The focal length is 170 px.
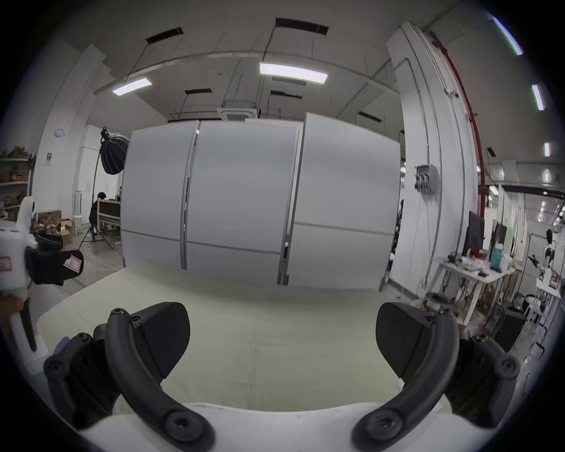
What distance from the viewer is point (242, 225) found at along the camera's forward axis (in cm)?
148.8

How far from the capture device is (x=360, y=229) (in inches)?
61.84

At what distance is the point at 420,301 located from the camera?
3.838ft

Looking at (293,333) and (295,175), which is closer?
(293,333)

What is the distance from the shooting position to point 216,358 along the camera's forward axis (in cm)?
46.4

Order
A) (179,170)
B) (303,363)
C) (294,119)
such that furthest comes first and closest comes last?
(294,119) → (179,170) → (303,363)

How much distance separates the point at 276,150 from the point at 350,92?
5772 mm

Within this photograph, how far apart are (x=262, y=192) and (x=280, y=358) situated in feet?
4.142

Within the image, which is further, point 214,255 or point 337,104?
point 337,104

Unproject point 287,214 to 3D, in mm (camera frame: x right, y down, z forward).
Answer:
(43, -106, 1509)

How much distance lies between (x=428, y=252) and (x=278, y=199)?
1.981 meters

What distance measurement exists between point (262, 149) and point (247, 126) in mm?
291

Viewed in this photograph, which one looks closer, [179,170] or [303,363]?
[303,363]

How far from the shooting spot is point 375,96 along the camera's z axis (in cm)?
343.2

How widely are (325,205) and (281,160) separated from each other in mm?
578

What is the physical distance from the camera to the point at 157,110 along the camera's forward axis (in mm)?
5560

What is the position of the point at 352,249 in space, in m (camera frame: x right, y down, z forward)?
(0.711, 0.238, 1.587)

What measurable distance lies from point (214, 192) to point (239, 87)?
6179 mm

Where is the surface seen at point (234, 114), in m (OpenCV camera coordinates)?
(-1.263, -2.992, 3.714)

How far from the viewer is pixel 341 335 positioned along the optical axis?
0.668 metres

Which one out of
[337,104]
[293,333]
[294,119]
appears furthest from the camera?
[294,119]

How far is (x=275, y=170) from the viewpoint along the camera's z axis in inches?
57.17

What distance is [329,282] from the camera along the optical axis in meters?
1.609
